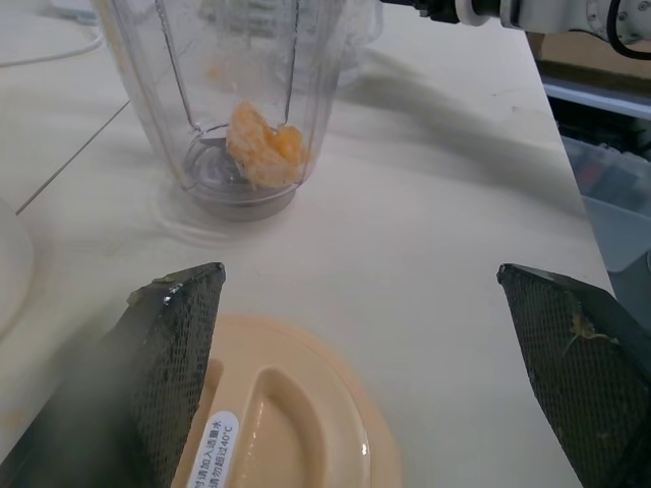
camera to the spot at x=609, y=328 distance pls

about 6.3 cm

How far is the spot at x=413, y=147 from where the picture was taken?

about 33.3 cm

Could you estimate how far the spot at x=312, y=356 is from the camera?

about 17.6 cm

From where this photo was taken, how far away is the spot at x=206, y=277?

about 8.8 cm

